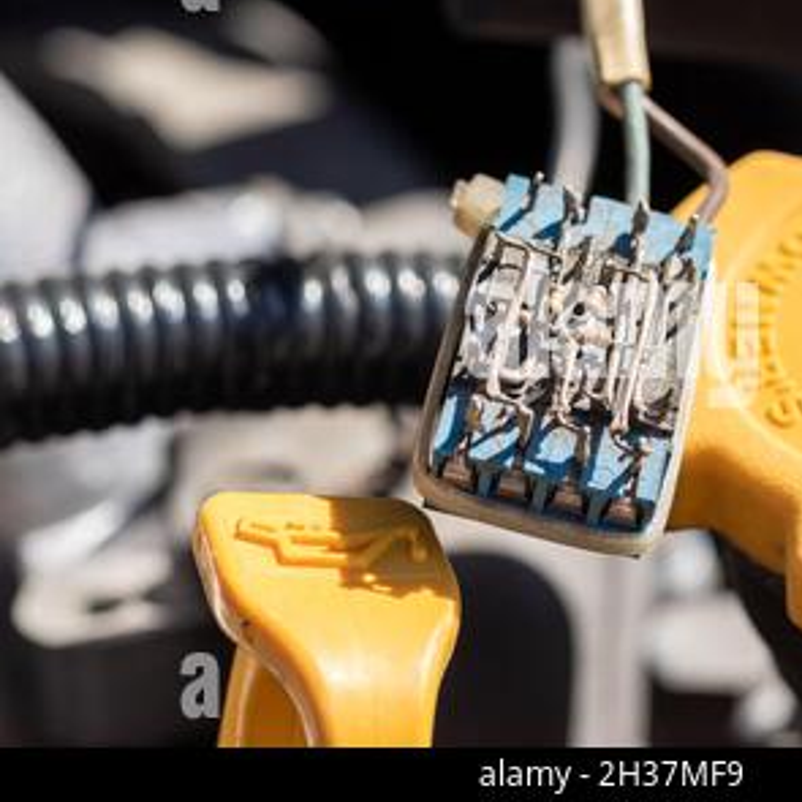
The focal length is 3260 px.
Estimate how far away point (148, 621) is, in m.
0.415
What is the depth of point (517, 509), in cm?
32.5
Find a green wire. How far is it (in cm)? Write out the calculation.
Position in the image: (637, 145)
Edge pixels: (632, 82), (640, 202)
Span in the image = sqrt((640 - 632)**2 + (202 - 82)**2) = 120 px
True span ~ 1.3 cm
Depth = focal length * true span / span in the image = 3260 * 1.3 / 120 = 35.3 cm
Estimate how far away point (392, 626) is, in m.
0.315
